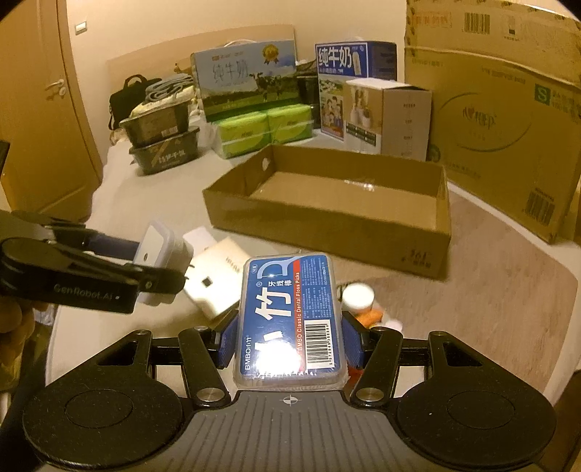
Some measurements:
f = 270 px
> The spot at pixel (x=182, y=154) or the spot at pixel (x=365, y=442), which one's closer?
the spot at pixel (x=365, y=442)
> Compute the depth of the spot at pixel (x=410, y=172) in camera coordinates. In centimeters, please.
approximately 42.6 cm
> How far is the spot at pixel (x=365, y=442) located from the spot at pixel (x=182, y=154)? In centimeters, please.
approximately 75.2 cm
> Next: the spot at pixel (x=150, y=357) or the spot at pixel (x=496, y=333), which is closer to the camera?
the spot at pixel (x=150, y=357)
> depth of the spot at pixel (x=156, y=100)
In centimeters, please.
approximately 103.7 cm
